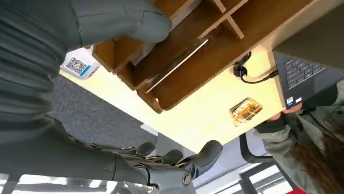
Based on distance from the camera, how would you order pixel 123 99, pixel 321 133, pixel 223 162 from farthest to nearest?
1. pixel 223 162
2. pixel 321 133
3. pixel 123 99

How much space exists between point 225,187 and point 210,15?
3.525m

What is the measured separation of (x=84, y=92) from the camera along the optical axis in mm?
1184

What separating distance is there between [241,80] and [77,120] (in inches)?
51.83

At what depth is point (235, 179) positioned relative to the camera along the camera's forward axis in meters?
3.109

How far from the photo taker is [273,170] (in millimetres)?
3046

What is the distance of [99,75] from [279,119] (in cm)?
61.2

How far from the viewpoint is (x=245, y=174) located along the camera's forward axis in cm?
309.5

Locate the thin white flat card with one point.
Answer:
[178,65]

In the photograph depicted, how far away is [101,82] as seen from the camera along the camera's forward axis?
0.939 feet

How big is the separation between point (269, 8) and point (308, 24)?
23.8 centimetres

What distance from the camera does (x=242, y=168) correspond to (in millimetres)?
3004

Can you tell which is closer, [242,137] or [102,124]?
[242,137]

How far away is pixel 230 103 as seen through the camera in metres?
0.424

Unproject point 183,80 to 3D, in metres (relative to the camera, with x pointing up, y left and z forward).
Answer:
(0.017, -0.011, 0.169)

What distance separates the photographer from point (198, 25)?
150 millimetres

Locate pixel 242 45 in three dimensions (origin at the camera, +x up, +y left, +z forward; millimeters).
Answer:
(44, -58, 144)

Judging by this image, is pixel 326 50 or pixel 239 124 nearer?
pixel 326 50
